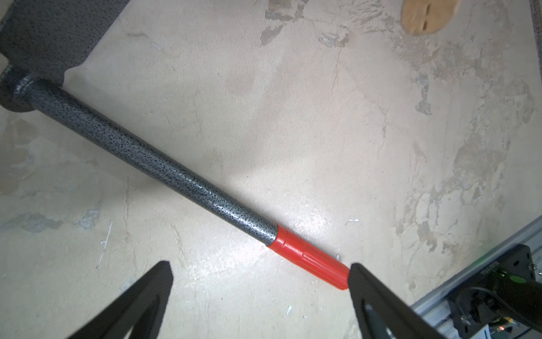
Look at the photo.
Are the gripper fingertips closer than 8 centimeters to the speckled shaft seen at 42,93?
A) No
B) Yes
A) No
